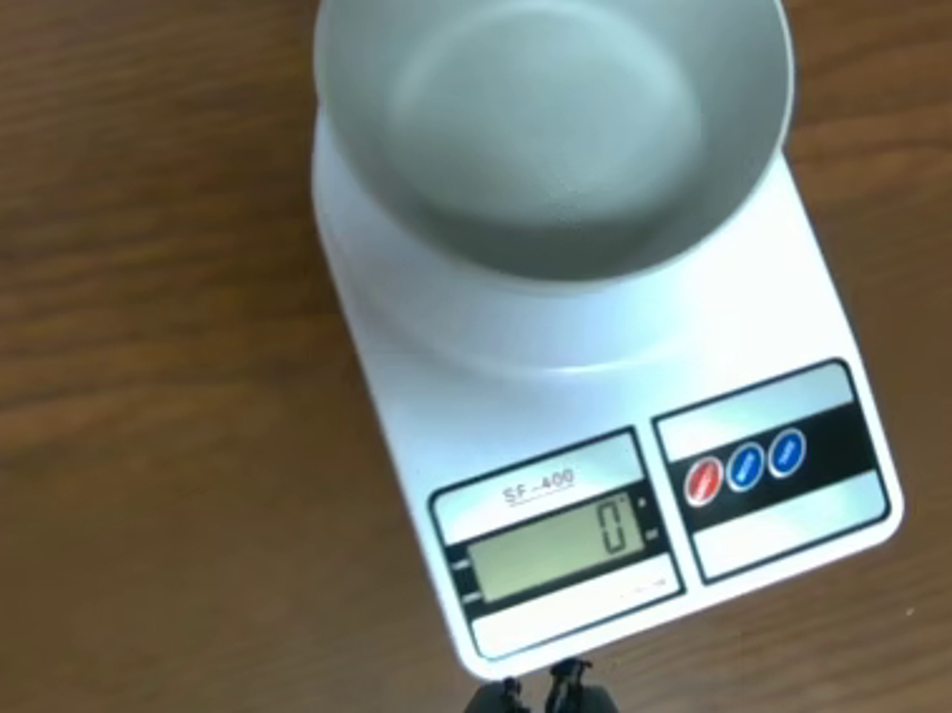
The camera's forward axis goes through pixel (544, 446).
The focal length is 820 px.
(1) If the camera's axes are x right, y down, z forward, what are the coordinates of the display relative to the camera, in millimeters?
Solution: [11, 28, 252]
